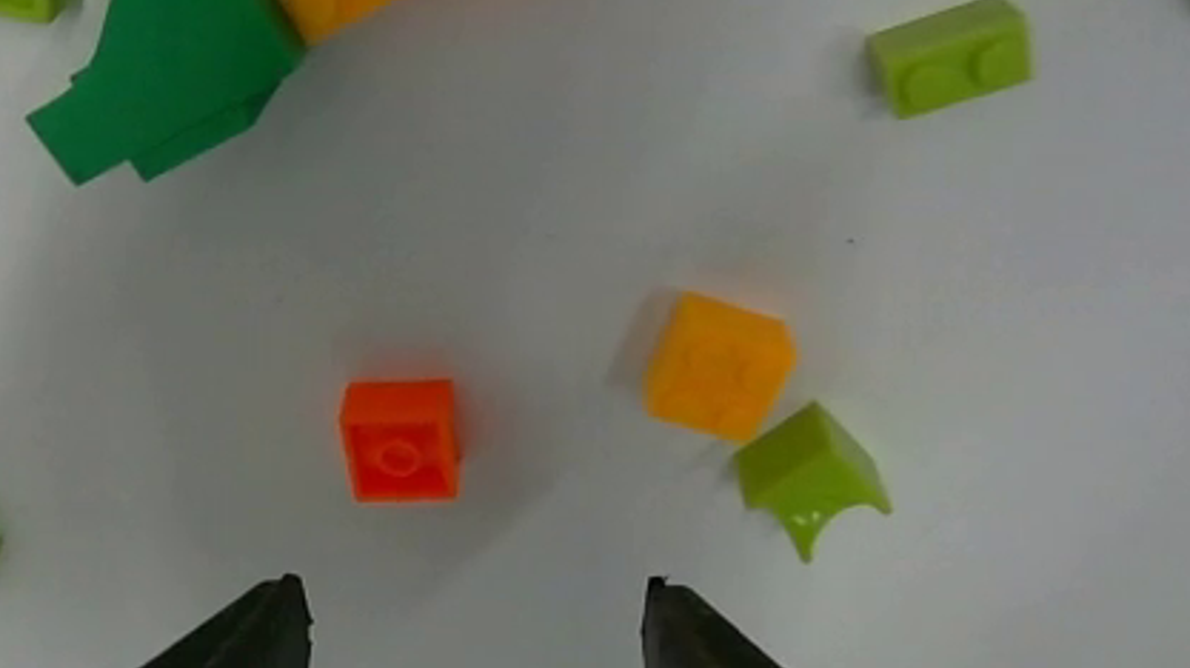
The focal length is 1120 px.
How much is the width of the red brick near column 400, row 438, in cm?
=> 1.7 centimeters
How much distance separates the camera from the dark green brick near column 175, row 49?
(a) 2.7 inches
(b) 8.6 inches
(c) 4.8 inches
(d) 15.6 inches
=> c
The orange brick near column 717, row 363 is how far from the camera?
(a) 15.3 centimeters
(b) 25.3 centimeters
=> a
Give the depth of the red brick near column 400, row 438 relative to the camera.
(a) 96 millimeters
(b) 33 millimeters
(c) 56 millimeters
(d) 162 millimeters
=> d
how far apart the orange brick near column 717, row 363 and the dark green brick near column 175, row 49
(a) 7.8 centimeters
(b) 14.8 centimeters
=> a
